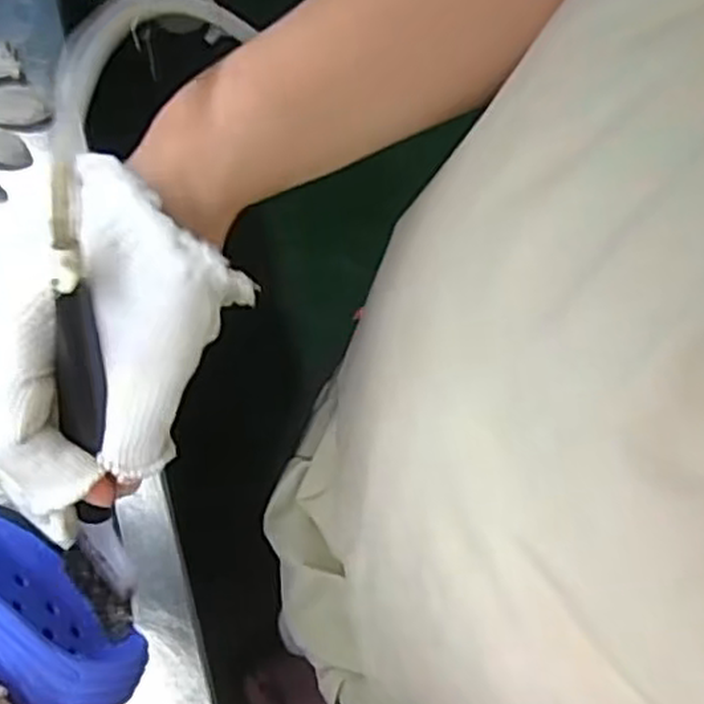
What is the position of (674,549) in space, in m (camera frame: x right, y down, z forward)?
(0.066, 0.042, 0.179)

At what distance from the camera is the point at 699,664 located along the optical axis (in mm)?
174

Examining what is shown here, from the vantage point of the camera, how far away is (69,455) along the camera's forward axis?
0.867 ft

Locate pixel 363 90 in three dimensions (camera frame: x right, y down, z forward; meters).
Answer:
(0.003, -0.091, 0.305)

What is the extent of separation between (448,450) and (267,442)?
919 mm

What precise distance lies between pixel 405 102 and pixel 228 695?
1040 millimetres

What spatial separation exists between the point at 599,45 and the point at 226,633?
111.0cm

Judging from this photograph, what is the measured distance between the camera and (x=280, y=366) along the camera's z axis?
43.72 inches

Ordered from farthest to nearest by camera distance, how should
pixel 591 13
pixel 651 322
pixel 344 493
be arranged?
pixel 344 493 → pixel 591 13 → pixel 651 322

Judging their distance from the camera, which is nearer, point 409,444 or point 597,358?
point 597,358

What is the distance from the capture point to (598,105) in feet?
0.76

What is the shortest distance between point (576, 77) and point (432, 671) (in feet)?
0.59

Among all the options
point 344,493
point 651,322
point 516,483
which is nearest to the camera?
point 651,322

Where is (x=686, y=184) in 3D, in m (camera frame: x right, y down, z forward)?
(0.073, -0.036, 0.198)

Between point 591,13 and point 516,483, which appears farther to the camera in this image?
point 591,13

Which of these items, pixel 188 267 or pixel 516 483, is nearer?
pixel 516 483

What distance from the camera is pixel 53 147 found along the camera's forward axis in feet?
2.12

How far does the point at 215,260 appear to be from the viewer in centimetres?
25.9

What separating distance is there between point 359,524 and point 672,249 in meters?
0.15

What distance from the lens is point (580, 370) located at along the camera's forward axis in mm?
204

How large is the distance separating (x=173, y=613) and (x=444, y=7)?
0.42 meters

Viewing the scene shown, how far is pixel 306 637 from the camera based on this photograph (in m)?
0.42

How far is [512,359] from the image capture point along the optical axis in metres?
0.23
